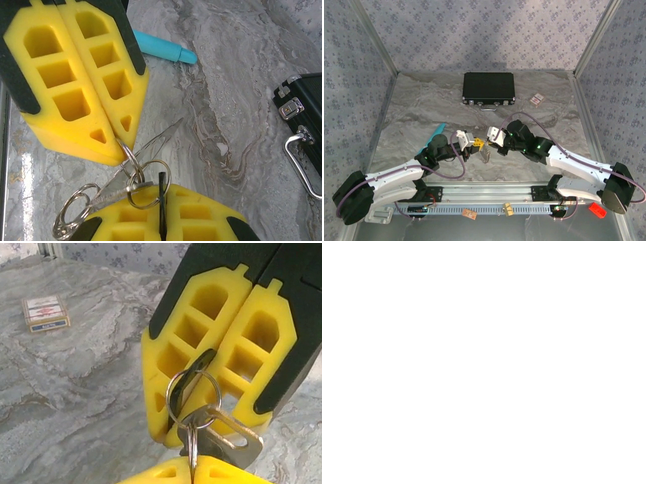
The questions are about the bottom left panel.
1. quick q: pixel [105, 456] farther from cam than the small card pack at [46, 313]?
No
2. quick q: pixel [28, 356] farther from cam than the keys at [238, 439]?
Yes
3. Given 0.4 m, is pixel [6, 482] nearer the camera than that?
Yes
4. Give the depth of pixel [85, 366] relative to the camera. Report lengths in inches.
17.1 in
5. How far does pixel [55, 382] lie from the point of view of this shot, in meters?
0.412 m
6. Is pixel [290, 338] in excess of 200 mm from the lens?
No
